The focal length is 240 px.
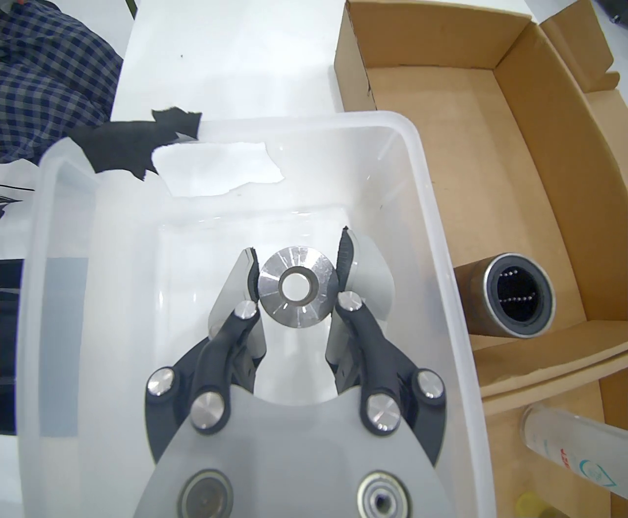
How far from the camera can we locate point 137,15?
0.268 meters

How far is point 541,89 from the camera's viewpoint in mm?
216

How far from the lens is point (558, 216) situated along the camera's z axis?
0.713ft

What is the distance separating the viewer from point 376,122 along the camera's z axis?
4.89 inches

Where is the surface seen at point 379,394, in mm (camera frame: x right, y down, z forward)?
(20, 38, 60)

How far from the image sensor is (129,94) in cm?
23.8

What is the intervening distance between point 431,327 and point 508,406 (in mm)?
70

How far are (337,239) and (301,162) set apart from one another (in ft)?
0.263

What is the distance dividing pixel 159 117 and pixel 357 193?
0.140 metres

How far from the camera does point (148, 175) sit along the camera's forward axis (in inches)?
5.59

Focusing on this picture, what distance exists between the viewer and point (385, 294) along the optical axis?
0.098 m

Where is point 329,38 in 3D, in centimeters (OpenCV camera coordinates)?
(3.0, -25.4, 26.8)

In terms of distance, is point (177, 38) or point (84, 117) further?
point (84, 117)

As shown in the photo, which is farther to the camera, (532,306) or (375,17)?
(375,17)

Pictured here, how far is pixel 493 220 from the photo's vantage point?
0.216 m

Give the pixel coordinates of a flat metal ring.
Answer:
(321,274)

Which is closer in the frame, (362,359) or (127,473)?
(362,359)

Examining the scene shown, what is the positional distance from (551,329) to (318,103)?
314 mm

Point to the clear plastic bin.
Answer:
[434, 245]
